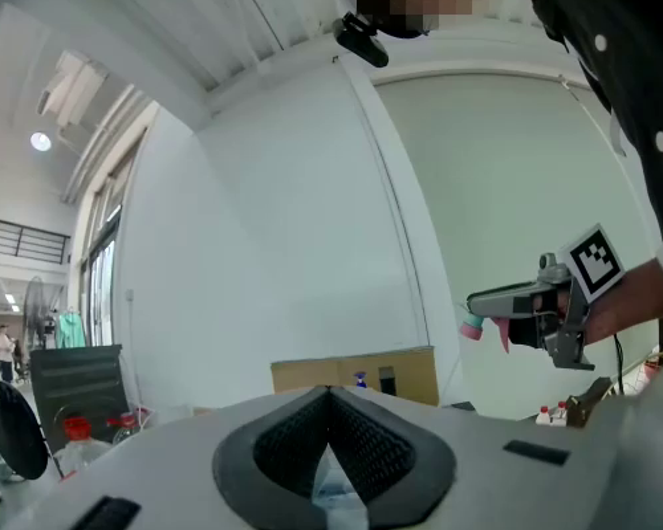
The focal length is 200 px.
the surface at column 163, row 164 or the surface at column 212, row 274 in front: The surface at column 212, row 274.
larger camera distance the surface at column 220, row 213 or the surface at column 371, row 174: The surface at column 220, row 213.
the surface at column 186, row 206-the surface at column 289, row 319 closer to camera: The surface at column 289, row 319.
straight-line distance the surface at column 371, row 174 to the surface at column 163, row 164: 173.5 centimeters.
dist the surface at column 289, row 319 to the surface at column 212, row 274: 49.2 centimeters.
